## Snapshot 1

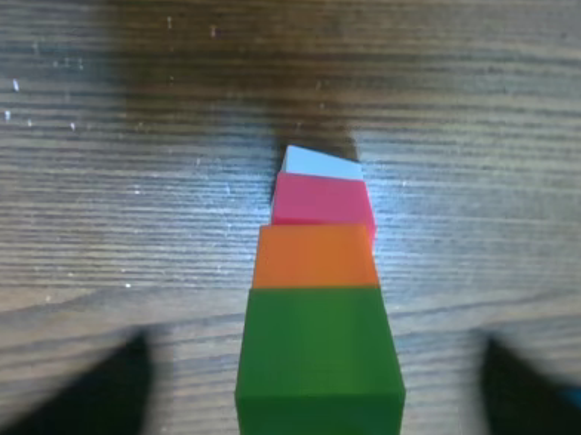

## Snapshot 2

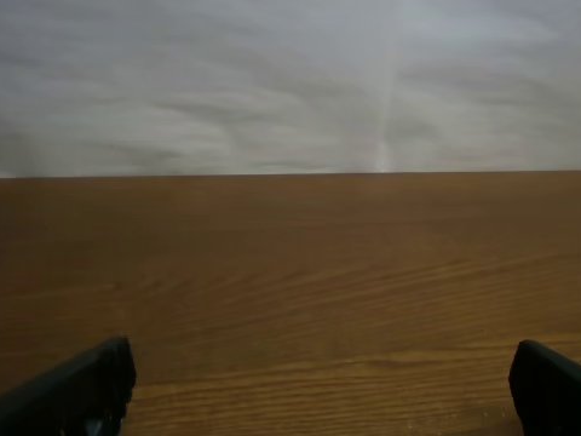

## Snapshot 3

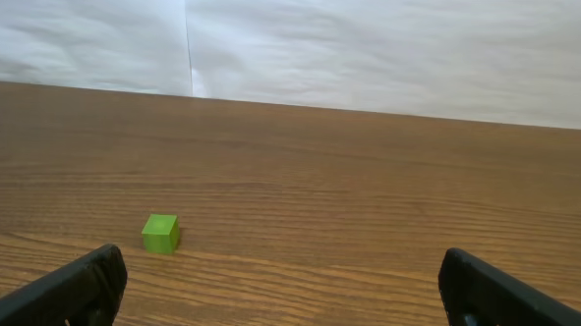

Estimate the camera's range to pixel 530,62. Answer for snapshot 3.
The estimated depth of pixel 530,62 from the camera is 22.3 inches.
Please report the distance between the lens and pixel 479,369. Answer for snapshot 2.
In camera coordinates, pixel 479,369 has a depth of 12.3 inches.
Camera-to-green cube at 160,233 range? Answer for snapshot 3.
The z-distance from the camera to the green cube at 160,233 is 11.8 inches.
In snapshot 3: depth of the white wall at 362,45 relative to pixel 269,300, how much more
The front-to-back separation from pixel 269,300 back to the white wall at 362,45 is 11.4 inches.
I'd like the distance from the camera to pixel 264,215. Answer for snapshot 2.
Along the camera's viewing axis, pixel 264,215 is 20.9 inches out.
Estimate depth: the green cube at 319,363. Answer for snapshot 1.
The camera sees the green cube at 319,363 at a depth of 3.1 inches.
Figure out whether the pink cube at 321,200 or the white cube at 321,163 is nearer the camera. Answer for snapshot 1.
Between the white cube at 321,163 and the pink cube at 321,200, the one closer to the camera is the pink cube.
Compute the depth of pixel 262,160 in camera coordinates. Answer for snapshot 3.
Pixel 262,160 sits 18.4 inches from the camera.
